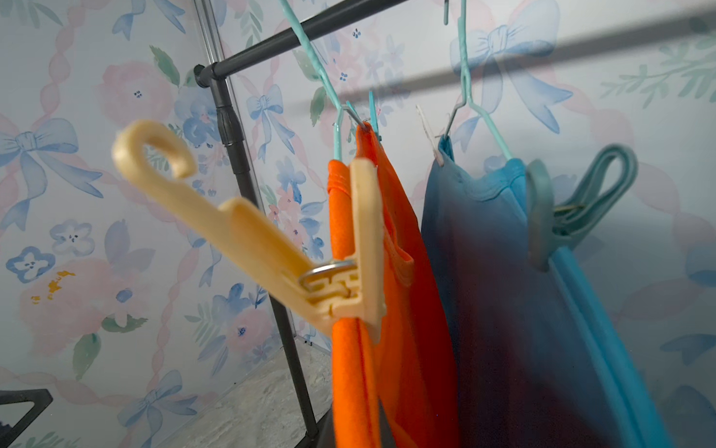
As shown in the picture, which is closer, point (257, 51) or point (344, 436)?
point (344, 436)

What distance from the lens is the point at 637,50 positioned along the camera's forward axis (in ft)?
1.15

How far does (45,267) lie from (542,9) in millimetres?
919

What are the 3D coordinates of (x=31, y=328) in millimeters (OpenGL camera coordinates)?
(-619, -186, -629)

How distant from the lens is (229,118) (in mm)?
483

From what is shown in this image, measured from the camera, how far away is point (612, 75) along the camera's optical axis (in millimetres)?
371

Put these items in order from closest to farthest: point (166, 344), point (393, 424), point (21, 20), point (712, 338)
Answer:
1. point (393, 424)
2. point (712, 338)
3. point (21, 20)
4. point (166, 344)

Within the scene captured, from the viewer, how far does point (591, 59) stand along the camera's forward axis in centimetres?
37.9

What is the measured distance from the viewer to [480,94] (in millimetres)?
474

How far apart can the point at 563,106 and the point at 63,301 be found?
0.93m

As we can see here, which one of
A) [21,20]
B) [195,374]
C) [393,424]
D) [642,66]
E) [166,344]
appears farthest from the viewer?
[195,374]

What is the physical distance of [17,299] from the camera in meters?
0.61

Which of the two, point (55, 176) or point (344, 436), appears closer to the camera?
point (344, 436)

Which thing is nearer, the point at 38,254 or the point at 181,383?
the point at 38,254

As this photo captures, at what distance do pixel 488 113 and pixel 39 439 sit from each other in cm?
100.6

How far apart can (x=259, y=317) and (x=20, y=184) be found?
61.0 centimetres

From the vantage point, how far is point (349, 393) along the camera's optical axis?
0.246 feet

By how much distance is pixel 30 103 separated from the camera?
0.60 meters

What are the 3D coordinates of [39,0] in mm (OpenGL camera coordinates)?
(-568, 373, -593)

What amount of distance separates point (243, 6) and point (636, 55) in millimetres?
737

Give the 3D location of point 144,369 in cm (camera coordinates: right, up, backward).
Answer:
(-50.7, -32.3, -78.6)

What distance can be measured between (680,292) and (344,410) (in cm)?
51.0

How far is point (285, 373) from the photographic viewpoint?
2.952 feet
